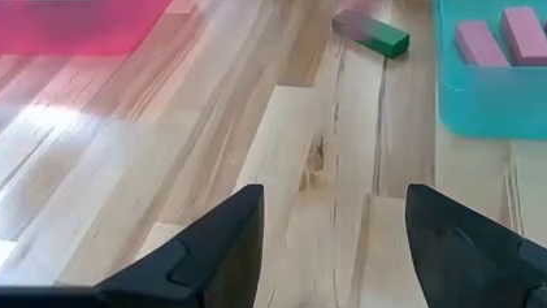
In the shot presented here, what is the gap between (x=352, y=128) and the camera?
1.047 ft

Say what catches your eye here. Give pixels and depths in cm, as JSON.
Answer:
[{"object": "lone green block", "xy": [383, 38], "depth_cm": 37.0}]

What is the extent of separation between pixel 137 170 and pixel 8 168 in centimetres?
10.9

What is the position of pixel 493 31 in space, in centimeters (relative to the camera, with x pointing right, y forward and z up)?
(20.5, 37.3, 11.4)

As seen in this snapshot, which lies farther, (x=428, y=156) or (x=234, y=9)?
(x=234, y=9)

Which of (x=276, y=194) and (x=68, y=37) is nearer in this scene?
(x=276, y=194)

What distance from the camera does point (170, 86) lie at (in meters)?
0.39

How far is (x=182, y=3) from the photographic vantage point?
1.622 ft

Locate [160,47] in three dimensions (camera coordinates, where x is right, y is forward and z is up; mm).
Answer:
(-115, 435, 110)

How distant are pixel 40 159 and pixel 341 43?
27.7 cm

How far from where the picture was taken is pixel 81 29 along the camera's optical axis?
41.4cm

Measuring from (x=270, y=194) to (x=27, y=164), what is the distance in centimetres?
20.0

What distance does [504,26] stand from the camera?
360 millimetres

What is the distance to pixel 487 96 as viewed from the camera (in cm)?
26.1

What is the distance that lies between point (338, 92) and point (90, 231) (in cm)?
21.2

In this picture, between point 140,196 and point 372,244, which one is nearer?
point 372,244

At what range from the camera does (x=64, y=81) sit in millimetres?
417

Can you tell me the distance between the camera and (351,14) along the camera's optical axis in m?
0.40
